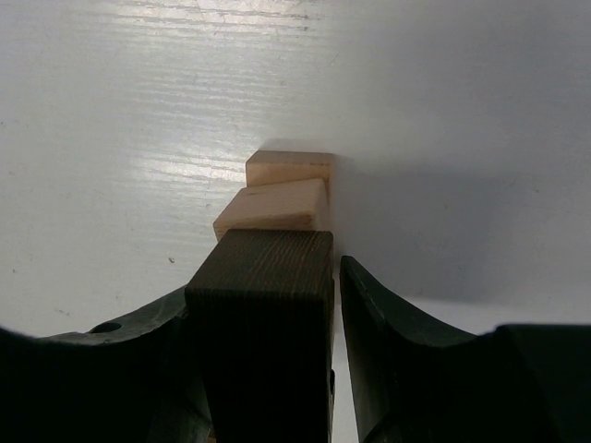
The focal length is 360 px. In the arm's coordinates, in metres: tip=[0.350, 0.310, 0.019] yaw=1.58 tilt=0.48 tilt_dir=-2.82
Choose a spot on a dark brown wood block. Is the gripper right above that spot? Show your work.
Dark brown wood block: at (267, 305)
Going straight down, the gripper lands at: (289, 264)
Error right in the image: about 0.009 m (measured in the arm's xy plane; from this camera angle, the point appears left of the landing spot)
Error up in the image: about 0.030 m (measured in the arm's xy plane; from this camera angle, the point appears below the landing spot)
Image right, in the arm's axes = (cos(yaw), sin(yaw)) = (cos(1.58), sin(1.58)) = (-0.009, 1.000)
Image up, in the arm's axes = (-sin(yaw), cos(yaw)) = (-1.000, -0.009)
Move = error right * image right + error up * image up = 0.009 * (-0.009, 1.000) + 0.030 * (-1.000, -0.009) = (-0.030, 0.009) m
New position = tip + move = (0.350, 0.310) + (-0.030, 0.009) = (0.320, 0.319) m
Distance to move = sqrt((-0.030)^2 + 0.009^2) = 0.031 m
Lined up (within 0.02 m)? 0.031 >= 0.02, so no
